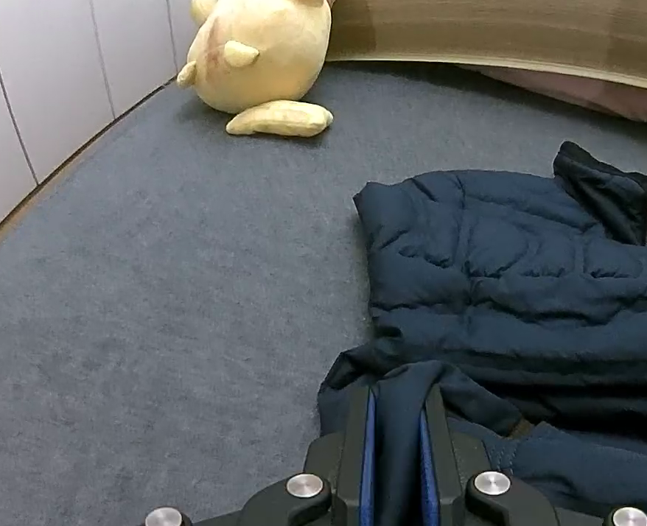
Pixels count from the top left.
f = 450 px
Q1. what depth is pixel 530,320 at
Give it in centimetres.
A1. Roughly 25.6 centimetres.

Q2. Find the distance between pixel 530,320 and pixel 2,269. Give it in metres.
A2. Roughly 0.473 metres.

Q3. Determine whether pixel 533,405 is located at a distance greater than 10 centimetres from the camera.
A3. Yes.

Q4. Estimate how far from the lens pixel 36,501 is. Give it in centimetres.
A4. Roughly 22.4 centimetres.

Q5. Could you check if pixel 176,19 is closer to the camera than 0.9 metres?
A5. No.

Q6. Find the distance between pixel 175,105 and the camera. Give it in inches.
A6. Roughly 23.6 inches.

